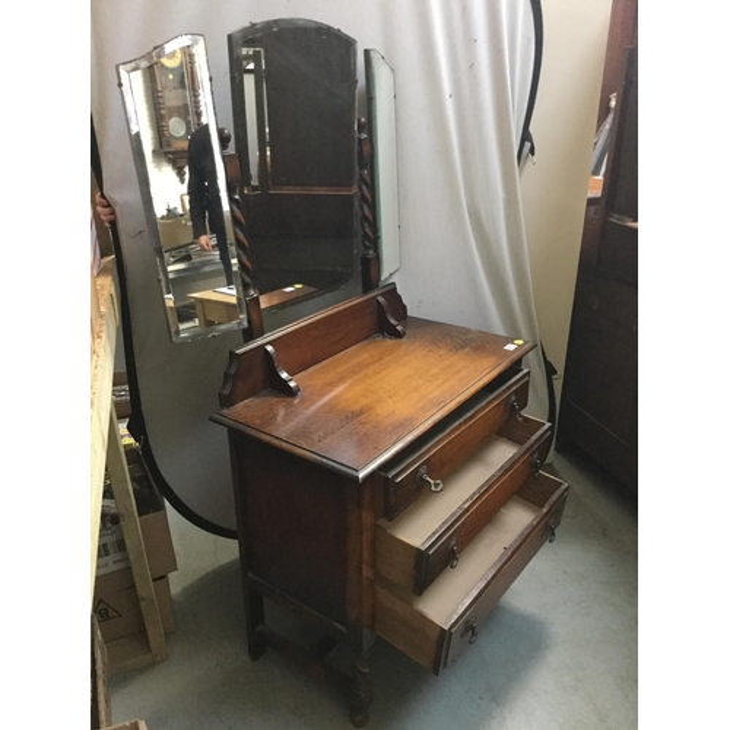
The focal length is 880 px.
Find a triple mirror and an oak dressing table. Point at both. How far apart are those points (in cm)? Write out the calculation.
Triple mirror: at (269, 174), depth ≈ 220.6 cm
Oak dressing table: at (383, 482), depth ≈ 192.4 cm
Difference in the image plane ≈ 78.3 cm
Depth difference = 220.6 − 192.4 = 28.2 cm
Total distance = √(difference in the image plane² + depth difference²) = √(78.3² + 28.2²) = 83.2 cm
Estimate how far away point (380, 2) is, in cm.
234.0
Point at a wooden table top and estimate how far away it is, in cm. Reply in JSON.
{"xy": [377, 393], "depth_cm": 210.4}
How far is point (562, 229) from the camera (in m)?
2.91
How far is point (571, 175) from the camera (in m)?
2.83
